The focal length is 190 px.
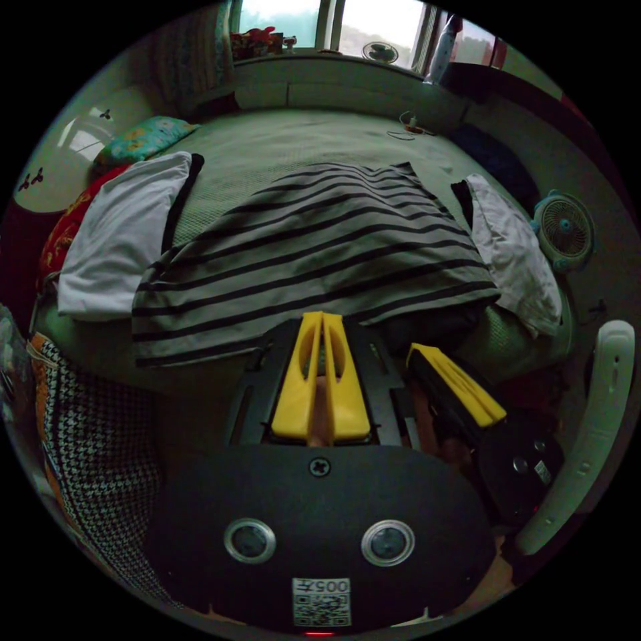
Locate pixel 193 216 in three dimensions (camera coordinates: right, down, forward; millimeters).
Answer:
(-297, -249, 323)

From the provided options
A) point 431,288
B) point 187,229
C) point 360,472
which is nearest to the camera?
point 360,472

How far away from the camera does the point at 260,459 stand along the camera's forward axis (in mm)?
48

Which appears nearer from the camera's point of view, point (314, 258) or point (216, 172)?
point (314, 258)

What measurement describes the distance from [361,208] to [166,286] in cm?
36.0

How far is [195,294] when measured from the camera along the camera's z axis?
26.8 centimetres

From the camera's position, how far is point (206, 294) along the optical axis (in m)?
0.27

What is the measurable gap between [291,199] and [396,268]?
23.9 cm

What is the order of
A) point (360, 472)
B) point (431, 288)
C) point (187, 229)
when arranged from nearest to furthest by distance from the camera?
point (360, 472) → point (431, 288) → point (187, 229)

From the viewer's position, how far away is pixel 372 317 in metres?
0.25

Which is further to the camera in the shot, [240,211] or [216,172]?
[216,172]

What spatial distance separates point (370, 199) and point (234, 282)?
27.0cm

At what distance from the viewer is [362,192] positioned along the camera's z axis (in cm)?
28.6

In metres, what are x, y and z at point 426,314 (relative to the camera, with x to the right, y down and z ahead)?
(0.129, -0.014, 0.216)

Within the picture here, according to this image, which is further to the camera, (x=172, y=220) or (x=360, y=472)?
(x=172, y=220)

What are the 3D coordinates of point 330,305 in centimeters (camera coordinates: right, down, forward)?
(0.9, -2.9, 26.6)

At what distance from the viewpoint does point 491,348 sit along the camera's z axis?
260 millimetres

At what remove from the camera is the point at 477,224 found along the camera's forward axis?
313mm

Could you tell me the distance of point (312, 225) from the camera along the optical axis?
0.945ft

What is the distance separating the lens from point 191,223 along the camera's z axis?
31.8 centimetres

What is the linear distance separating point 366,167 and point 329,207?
0.27m

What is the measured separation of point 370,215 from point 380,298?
0.14m

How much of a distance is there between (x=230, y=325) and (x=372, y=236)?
0.822ft
